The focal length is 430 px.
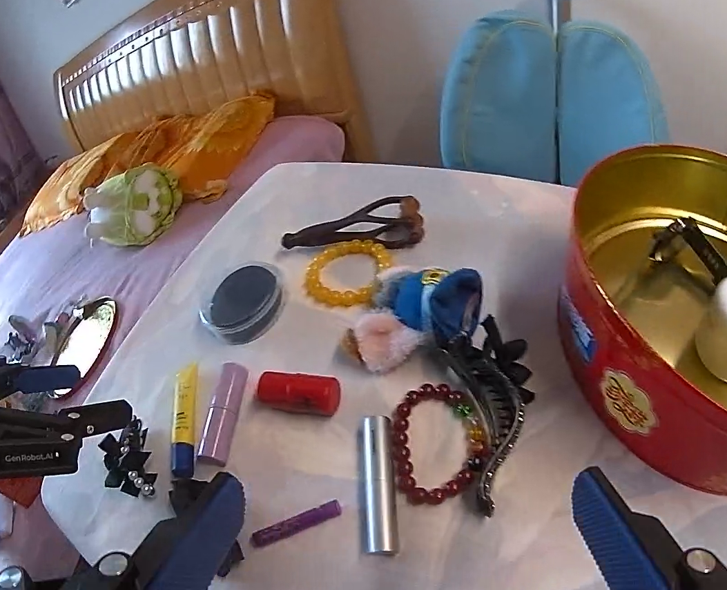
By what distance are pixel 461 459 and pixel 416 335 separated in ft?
0.27

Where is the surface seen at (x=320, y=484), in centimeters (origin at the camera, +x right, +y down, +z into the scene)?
(-2.9, 11.6, 24.3)

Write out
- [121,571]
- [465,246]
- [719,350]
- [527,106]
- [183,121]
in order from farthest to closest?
1. [183,121]
2. [527,106]
3. [465,246]
4. [719,350]
5. [121,571]

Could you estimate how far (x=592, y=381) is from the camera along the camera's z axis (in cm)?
22.2

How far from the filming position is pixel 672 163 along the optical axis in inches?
10.87

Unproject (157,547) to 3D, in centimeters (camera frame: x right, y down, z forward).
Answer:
(-4.7, 5.2, 7.2)

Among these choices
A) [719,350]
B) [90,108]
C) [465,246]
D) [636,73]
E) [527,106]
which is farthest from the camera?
[90,108]

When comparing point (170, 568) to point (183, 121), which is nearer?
point (170, 568)

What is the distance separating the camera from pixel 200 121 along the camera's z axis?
1.22 meters

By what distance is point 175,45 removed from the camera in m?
1.21

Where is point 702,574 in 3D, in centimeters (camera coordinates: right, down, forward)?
(6.4, 5.1, 4.8)

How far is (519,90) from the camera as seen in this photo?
0.66 metres

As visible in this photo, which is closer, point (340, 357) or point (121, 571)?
point (121, 571)

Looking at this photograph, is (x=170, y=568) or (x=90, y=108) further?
(x=90, y=108)

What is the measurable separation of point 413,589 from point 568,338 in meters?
0.18

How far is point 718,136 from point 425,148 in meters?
0.86

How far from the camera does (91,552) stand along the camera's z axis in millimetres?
239

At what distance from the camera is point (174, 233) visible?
0.95 m

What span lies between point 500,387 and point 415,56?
107.6cm

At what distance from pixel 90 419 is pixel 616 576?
0.25m

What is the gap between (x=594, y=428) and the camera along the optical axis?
22.1 centimetres

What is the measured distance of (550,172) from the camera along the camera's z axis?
749 mm

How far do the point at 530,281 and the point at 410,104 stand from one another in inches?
40.14
